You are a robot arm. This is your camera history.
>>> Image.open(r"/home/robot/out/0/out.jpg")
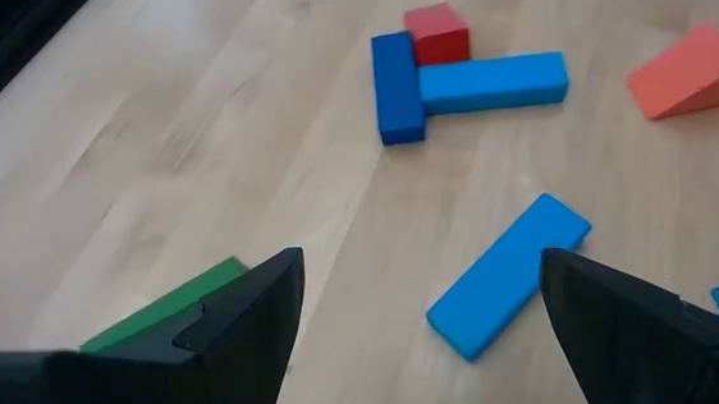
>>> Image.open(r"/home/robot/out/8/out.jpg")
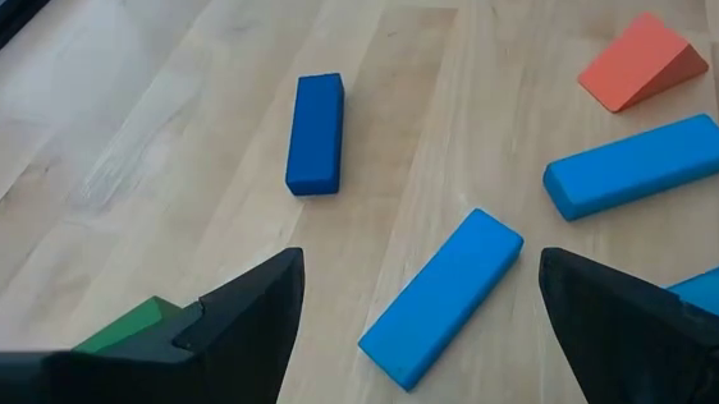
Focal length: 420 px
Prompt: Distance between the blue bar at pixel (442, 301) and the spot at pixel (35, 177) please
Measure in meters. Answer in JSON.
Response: {"value_m": 0.256}

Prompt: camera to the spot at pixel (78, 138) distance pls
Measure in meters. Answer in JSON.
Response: {"value_m": 0.270}

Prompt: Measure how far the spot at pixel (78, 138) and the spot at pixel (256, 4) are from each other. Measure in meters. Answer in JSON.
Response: {"value_m": 0.152}

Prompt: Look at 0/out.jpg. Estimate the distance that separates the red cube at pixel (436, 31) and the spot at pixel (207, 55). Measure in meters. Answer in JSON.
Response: {"value_m": 0.163}

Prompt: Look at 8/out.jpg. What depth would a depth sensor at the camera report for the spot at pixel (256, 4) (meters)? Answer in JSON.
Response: {"value_m": 0.308}

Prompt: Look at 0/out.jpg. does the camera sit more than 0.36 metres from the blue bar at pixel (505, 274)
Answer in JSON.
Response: {"value": false}

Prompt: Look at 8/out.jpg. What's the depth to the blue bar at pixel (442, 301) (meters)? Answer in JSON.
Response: {"value_m": 0.160}

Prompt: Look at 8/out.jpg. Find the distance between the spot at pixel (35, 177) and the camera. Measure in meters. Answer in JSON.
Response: {"value_m": 0.260}

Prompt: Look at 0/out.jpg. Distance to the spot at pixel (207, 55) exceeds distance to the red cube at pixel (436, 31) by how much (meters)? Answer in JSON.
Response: {"value_m": 0.068}

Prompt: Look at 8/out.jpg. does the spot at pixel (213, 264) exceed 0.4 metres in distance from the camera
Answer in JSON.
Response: {"value": false}

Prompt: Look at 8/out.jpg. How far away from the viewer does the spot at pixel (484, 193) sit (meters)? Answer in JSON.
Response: {"value_m": 0.195}

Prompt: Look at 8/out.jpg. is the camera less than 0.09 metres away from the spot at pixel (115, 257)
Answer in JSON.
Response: {"value": false}

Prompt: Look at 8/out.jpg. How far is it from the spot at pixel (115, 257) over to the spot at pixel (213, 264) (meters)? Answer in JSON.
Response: {"value_m": 0.056}

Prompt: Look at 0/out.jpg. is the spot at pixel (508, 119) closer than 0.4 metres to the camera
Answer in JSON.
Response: {"value": true}

